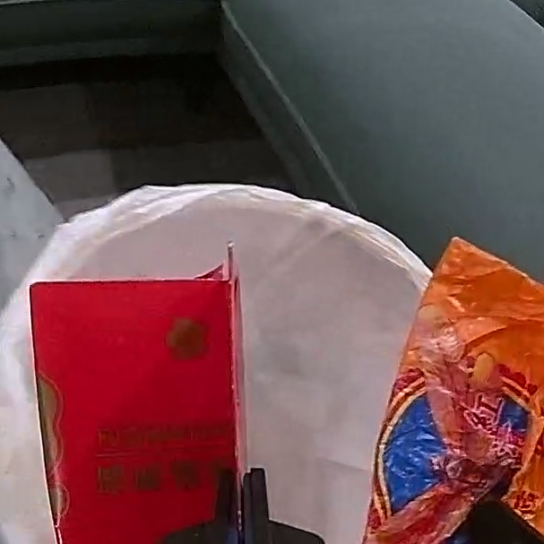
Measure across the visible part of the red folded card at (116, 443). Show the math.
True size ≈ 4.6 cm
Endpoints: (44, 451), (238, 432)
Apparent size = √((238 - 44)² + (451 - 432)²) = 195 px
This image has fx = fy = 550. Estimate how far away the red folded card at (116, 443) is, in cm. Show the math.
Distance from the camera = focal length × true size / apparent size = 550 × 4.6 / 195 = 13.0 cm
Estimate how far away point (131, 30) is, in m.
0.754
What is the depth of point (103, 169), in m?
0.896
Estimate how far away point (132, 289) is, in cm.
12.0
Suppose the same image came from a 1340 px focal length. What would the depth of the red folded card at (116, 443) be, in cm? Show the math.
Distance from the camera = focal length × true size / apparent size = 1340 × 4.6 / 195 = 31.6 cm
